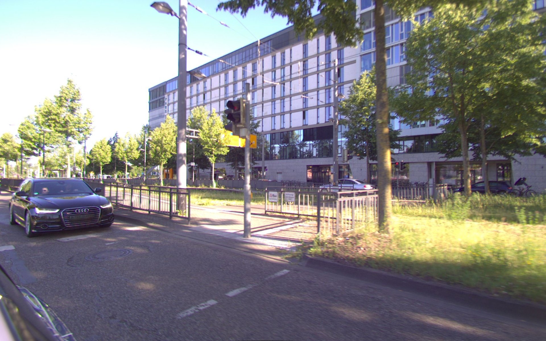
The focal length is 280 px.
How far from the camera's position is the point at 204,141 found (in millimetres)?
46160

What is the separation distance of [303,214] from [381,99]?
500 cm

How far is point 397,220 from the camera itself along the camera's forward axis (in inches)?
317

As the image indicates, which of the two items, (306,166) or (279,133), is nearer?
(306,166)

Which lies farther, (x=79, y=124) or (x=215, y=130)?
(x=215, y=130)

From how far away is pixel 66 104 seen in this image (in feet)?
60.0

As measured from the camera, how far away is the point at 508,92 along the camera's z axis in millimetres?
11683

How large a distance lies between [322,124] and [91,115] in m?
35.5

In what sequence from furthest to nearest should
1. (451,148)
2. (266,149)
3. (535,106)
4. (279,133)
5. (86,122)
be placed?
(279,133) > (266,149) > (451,148) > (86,122) > (535,106)

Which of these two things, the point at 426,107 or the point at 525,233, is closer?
the point at 525,233

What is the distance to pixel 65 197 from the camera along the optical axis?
25.6ft

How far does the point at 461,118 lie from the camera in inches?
916

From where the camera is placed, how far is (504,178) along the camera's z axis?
33.6 m

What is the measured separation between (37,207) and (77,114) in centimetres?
1263

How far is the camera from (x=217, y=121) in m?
26.2

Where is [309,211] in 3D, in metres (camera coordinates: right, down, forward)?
(1.42, 1.43, 9.82)

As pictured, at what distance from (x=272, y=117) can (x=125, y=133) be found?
2623 cm

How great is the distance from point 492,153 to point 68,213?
28311 millimetres

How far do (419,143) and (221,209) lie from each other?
135 ft

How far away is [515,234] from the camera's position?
5.95 m

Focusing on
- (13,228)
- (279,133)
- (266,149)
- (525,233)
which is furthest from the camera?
(279,133)

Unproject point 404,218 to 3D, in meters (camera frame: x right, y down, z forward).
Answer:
(3.96, 1.40, 8.27)

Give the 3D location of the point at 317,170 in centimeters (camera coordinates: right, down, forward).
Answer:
(864, 9, 4998)
